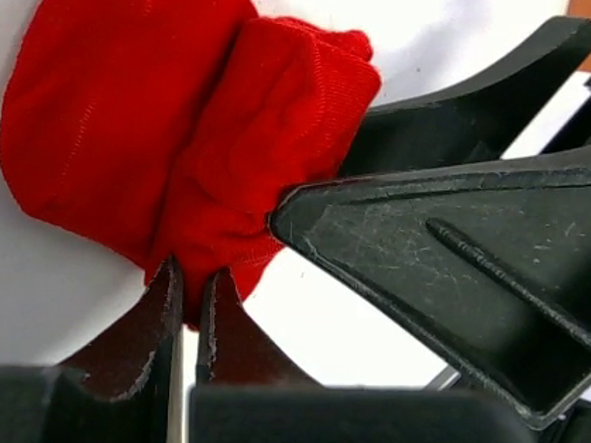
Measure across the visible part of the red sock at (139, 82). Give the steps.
Real size ≈ 4.6 cm
Edges: (27, 33), (200, 109)
Apparent size = sqrt((200 - 27)^2 + (109 - 33)^2) = 189 px
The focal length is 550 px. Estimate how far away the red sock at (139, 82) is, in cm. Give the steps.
Depth = focal length * real size / apparent size = 550 * 4.6 / 189 = 13.4 cm
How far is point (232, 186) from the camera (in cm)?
13.1
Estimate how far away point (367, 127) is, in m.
0.18
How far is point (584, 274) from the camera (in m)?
0.13
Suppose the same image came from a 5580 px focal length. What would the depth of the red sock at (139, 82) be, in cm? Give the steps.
Depth = focal length * real size / apparent size = 5580 * 4.6 / 189 = 135.8 cm
